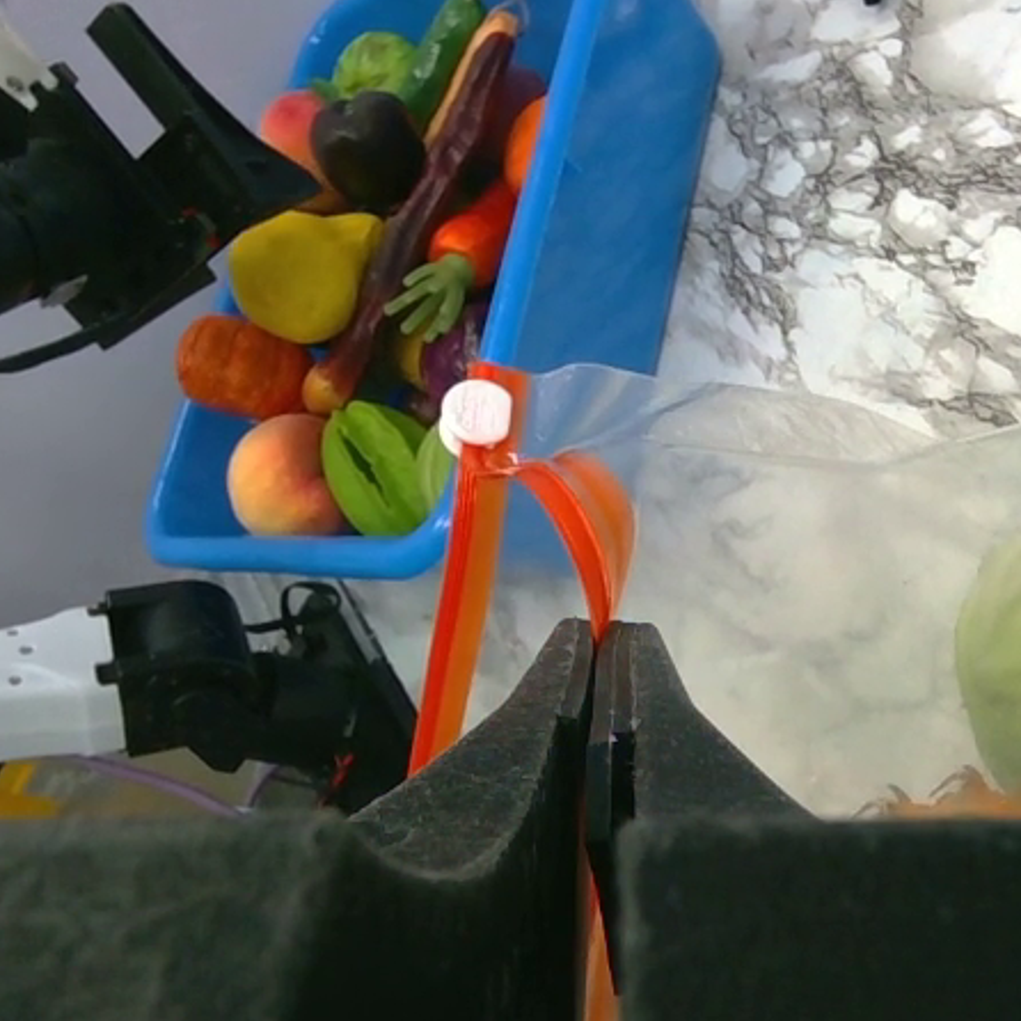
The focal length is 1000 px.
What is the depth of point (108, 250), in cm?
41.2
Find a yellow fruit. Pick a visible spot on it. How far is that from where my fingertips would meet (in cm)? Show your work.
Where the fingertips would meet: at (607, 637), depth ≈ 14.9 cm
Yellow fruit: at (298, 257), depth ≈ 53.2 cm
Forward = object depth - fingertip depth = 53.2 - 14.9 = 38.3 cm
Right of the fingertips ≈ -18.4 cm
Down from the fingertips ≈ -15.7 cm
Total distance = √(forward² + right² + down²) = √(38.3² + (-18.4)² + (-15.7)²) = 45.3 cm
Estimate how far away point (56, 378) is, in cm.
69.4
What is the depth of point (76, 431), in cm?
71.8
